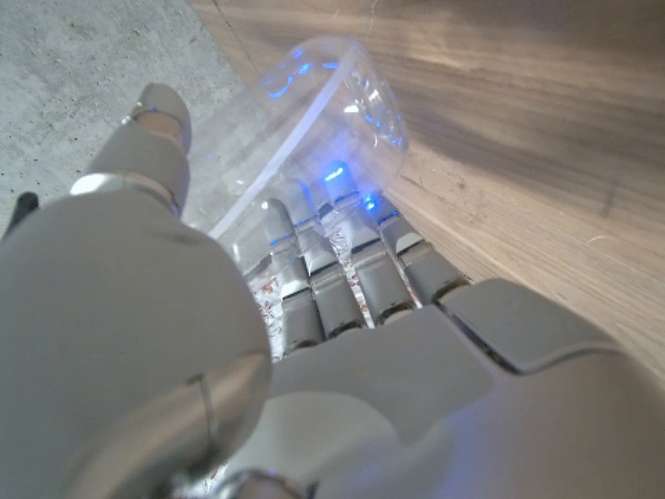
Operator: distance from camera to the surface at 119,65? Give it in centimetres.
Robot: 63.2
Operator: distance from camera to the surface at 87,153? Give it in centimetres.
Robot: 67.2
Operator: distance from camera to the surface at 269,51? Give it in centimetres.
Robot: 39.6
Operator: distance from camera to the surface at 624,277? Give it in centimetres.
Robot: 14.9
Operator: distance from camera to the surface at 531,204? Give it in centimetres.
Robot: 17.1
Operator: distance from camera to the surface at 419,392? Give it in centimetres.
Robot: 6.1
